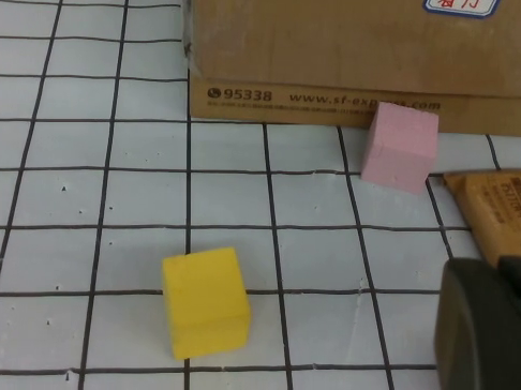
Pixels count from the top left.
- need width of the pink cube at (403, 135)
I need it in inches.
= 1.5
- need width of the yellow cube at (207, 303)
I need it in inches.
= 1.5
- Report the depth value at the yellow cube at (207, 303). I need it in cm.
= 30.6
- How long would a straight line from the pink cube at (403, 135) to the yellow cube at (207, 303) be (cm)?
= 16.2
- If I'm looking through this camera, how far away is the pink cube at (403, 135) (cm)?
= 38.9
